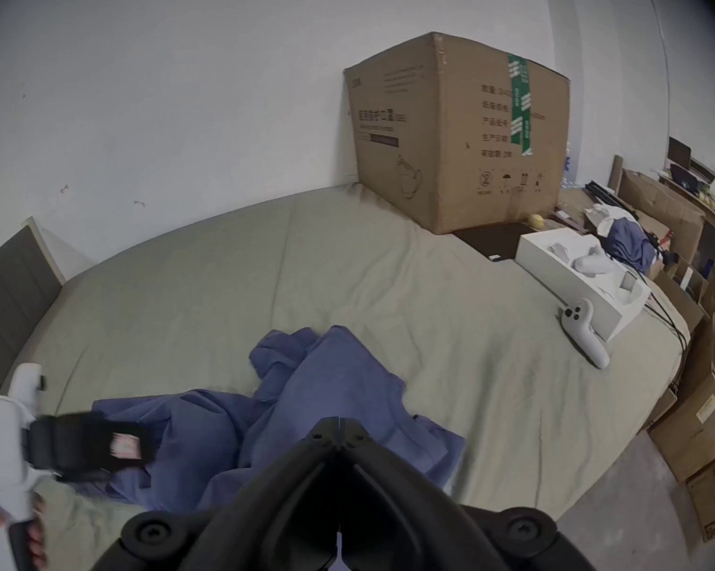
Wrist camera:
**How far back from the lens is the spot at pixel (313, 450)?**
3.0 inches

**How far back from the lens is the spot at pixel (298, 88)?**
33.3 inches

**How far back from the lens is the spot at pixel (244, 274)?**
22.4 inches

**How far back from the lens is the spot at pixel (469, 170)?**
23.5 inches

**How far back from the lens is the spot at pixel (477, 437)?**
10.3 inches

**How far back from the lens is the spot at pixel (195, 214)?**
37.6 inches

**What's the distance to the spot at pixel (263, 172) from the camera position?**
38.5 inches

